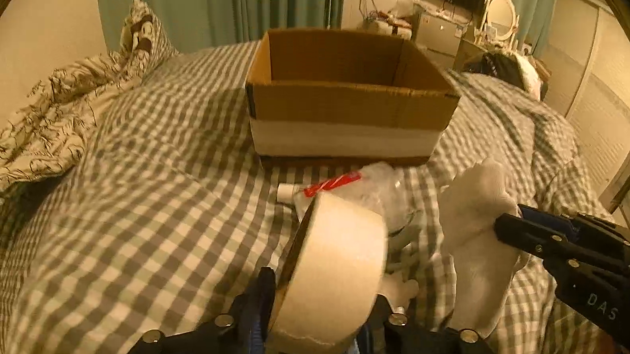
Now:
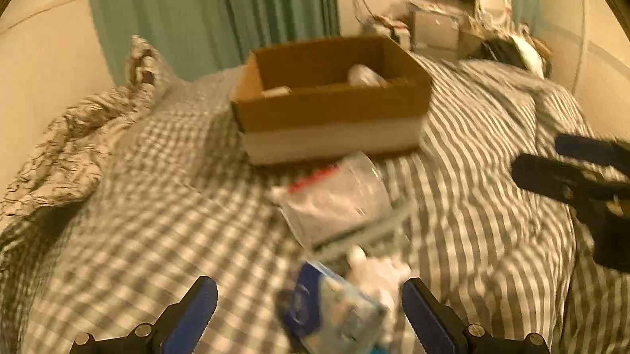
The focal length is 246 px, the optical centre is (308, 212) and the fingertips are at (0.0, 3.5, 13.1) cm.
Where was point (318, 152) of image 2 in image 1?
[329, 150]
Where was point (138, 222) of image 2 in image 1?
[130, 216]
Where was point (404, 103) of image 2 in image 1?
[427, 115]
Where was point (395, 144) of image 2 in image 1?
[408, 154]
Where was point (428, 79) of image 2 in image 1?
[455, 97]
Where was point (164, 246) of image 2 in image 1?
[160, 248]
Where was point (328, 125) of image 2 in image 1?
[344, 124]
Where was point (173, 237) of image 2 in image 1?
[170, 237]
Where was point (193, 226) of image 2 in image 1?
[192, 223]
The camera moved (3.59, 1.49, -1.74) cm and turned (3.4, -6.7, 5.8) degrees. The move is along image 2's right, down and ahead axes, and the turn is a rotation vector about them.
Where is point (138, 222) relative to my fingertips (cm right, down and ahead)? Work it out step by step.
Match in image 1: (130, 216)
Lens distortion: too large to triangulate
Depth by eye: about 16.8 cm
Right of the camera: about -14.1 cm
Down from the camera: about 0.8 cm
From the fingertips = (right, down, depth) - fingertips = (-14.1, 0.8, 16.8) - (0.0, 3.5, 13.1) = (-14.1, -2.7, 3.7) cm
Would the fingertips close on that exact spot? no
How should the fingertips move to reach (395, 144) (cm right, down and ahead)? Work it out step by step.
Match in image 1: (408, 154)
Lens distortion: small
Corrected for the turn = (408, 154) rotated by (-3.4, 6.7, -5.8) degrees = (436, 155)
Disparity in x = 436 - 395 = 41 px
Pixels from centre = 436 - 308 = 128 px
Depth = (focal length * move right - pixels from centre * move ahead) / disparity = (246 * 3.59 - 128 * (-1.74)) / 41 = (883.14 - (-222.72)) / 41 = 1105.86 / 41 = 27.0 cm
Right of the camera: about 10.3 cm
Down from the camera: about -8.0 cm
From the fingertips = (right, down, depth) - fingertips = (10.3, -8.0, 27.0) - (0.0, 3.5, 13.1) = (10.3, -11.5, 13.9) cm
Would the fingertips close on that exact spot? no
